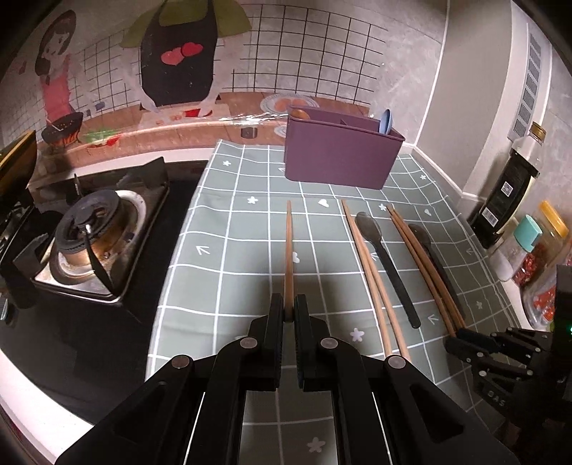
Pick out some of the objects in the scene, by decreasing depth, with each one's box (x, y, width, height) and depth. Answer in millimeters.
- blue spoon: [379, 109, 14, 25]; 318 mm
- purple utensil holder: [284, 106, 121, 84]; 301 mm
- black spoon: [409, 224, 56, 94]; 289 mm
- black spoon: [356, 212, 65, 117]; 280 mm

